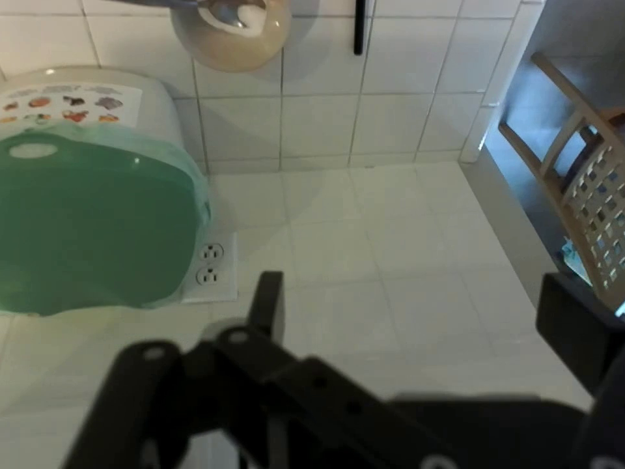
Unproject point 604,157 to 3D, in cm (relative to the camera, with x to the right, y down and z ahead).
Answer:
(86.0, -22.7, 138.8)

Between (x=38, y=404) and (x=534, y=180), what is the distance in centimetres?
182.1

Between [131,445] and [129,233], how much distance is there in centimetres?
42.7

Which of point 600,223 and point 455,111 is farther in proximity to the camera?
point 600,223

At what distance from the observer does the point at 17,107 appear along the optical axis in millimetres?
504

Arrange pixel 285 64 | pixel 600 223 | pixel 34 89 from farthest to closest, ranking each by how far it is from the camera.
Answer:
pixel 600 223 > pixel 285 64 > pixel 34 89

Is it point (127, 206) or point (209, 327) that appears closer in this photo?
point (127, 206)

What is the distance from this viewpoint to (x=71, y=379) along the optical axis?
50.7 centimetres

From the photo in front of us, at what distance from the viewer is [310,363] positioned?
9.8 centimetres

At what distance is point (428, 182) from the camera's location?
741 millimetres

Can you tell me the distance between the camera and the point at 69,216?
0.46 metres

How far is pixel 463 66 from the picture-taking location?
63.5 centimetres

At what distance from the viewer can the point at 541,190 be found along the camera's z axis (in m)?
1.69

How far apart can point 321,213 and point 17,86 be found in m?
0.39

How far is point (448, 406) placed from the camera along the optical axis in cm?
9.4

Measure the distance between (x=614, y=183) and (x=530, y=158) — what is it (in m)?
0.40

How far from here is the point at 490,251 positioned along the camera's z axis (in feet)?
2.16

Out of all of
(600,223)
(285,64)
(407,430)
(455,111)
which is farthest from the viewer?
(600,223)

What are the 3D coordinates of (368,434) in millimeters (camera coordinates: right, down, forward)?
(9, 32, 77)

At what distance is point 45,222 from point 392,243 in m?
0.41

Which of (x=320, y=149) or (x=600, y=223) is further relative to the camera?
(x=600, y=223)

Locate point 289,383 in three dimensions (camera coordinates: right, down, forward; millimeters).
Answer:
(-4, 28, 91)

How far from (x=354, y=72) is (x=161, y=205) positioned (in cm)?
31.1
